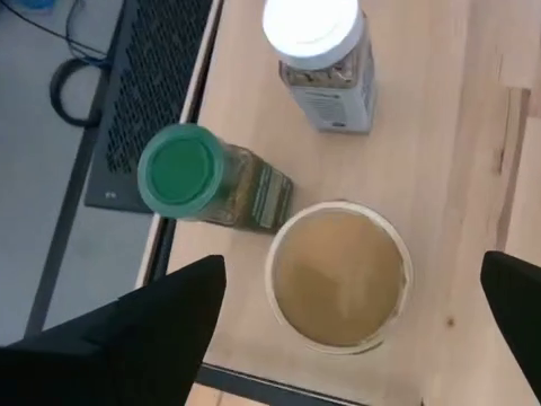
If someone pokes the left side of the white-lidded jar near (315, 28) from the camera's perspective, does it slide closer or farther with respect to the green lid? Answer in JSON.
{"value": "farther"}
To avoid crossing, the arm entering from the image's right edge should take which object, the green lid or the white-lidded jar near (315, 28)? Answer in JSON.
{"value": "the white-lidded jar"}
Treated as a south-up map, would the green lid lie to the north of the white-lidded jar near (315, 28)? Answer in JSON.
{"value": "yes"}
